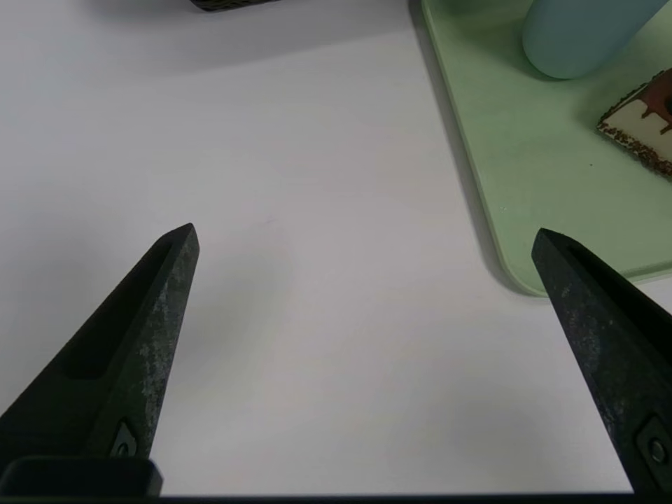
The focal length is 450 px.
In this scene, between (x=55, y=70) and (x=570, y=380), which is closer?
(x=570, y=380)

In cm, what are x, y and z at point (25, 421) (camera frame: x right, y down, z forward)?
(-4.7, 2.6, 6.7)

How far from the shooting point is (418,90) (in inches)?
13.25

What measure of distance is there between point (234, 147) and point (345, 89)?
92 mm

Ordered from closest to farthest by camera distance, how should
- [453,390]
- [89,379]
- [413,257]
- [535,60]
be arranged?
[89,379], [453,390], [413,257], [535,60]

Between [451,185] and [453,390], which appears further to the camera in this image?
[451,185]

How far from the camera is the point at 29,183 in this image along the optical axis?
0.316 meters

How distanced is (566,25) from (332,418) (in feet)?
0.952

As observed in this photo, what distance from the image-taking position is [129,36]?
1.133ft

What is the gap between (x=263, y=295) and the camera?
30.0 centimetres

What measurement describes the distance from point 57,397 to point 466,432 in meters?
0.261

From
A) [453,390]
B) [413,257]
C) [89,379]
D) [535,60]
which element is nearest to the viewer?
[89,379]

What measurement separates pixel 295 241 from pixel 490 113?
6.69 inches

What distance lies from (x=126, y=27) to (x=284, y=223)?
0.669ft

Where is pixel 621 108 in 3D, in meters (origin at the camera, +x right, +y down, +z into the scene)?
(0.189, -0.095, 0.300)

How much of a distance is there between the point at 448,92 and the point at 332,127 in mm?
88

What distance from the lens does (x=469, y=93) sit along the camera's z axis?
33.4cm

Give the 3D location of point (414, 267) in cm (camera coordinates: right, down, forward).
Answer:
(5.2, 1.1, 30.5)

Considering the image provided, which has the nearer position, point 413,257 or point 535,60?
point 413,257

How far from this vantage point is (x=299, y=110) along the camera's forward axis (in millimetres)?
332

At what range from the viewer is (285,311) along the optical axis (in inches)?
11.70

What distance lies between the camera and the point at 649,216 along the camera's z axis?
1.029 feet

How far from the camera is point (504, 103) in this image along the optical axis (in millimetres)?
333
